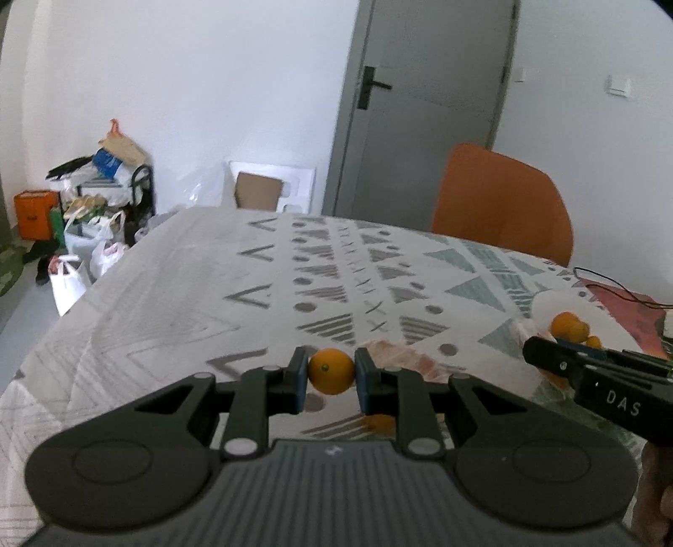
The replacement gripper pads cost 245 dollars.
Operator: How far from the small round orange fruit at (331, 370) is the grey door at (425, 105) (feet)?
Robot: 5.5 feet
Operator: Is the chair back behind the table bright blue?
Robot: Orange
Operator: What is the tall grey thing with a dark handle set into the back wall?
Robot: Door
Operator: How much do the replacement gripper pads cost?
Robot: 245 dollars
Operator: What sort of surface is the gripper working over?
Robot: It is working over a table covered with a pale cloth printed with triangles, dots and zigzags.
